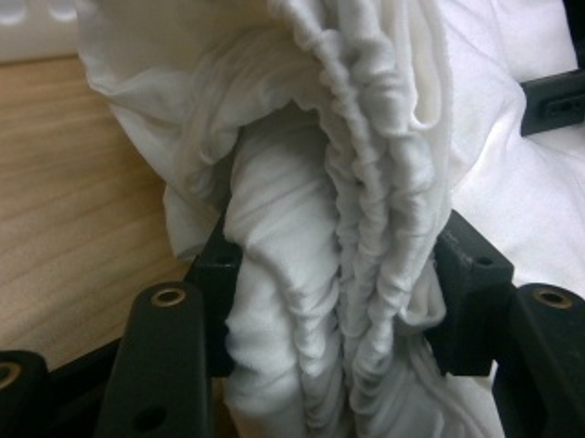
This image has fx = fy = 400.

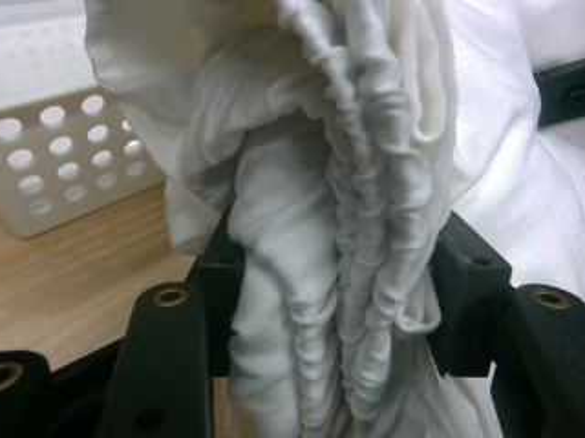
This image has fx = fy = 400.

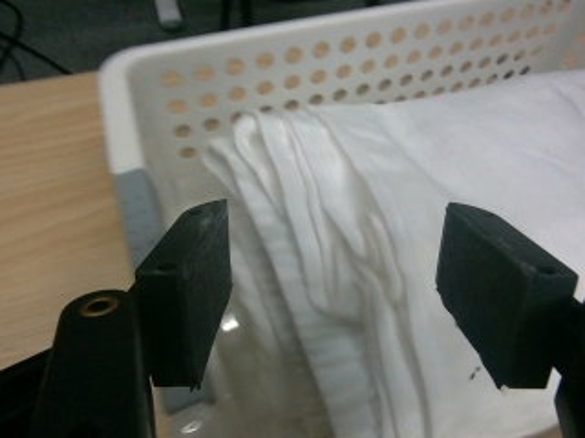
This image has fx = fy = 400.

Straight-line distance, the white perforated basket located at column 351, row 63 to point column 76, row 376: 19.7 cm.
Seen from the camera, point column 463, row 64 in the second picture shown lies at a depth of 12.0 cm.
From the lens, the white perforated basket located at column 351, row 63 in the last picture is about 20.8 cm away.
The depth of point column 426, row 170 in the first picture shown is 6.8 cm.
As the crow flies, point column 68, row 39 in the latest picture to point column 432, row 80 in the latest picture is 133.3 cm.
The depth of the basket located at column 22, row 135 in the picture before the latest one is 14.2 cm.
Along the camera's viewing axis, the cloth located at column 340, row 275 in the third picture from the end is 8.2 cm out.
